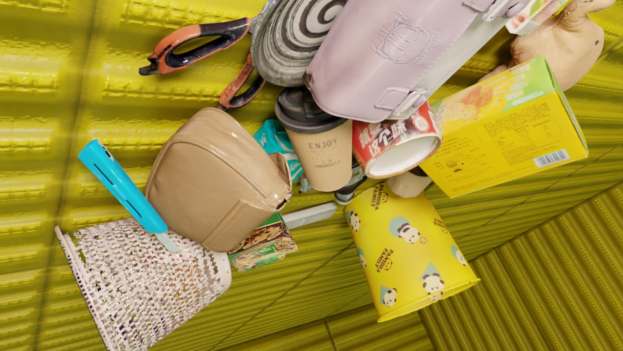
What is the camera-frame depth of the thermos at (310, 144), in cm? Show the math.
Opposite edges: (288, 87), (337, 190)
Physical size across the line of sight ≈ 13.7 cm
Size in the image = sqrt((337 - 288)^2 + (190 - 87)^2) = 114 px
Focal length ≈ 450 px
Depth = focal length * physical size / size in the image = 450 * 13.7 / 114 = 54.1 cm
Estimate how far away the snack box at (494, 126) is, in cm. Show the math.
Opposite edges: (421, 167), (567, 101)
Physical size across the line of sight ≈ 23.3 cm
Size in the image = sqrt((567 - 421)^2 + (167 - 101)^2) = 160 px
Depth = focal length * physical size / size in the image = 450 * 23.3 / 160 = 65.5 cm
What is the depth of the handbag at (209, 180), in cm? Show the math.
Opposite edges: (165, 142), (267, 219)
Physical size across the line of sight ≈ 15.5 cm
Size in the image = sqrt((267 - 165)^2 + (219 - 142)^2) = 128 px
Depth = focal length * physical size / size in the image = 450 * 15.5 / 128 = 54.5 cm
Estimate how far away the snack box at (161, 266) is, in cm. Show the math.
Opposite edges: (129, 268), (187, 268)
Physical size across the line of sight ≈ 11.1 cm
Size in the image = 187 - 129 = 58 px
Depth = focal length * physical size / size in the image = 450 * 11.1 / 58 = 86.1 cm
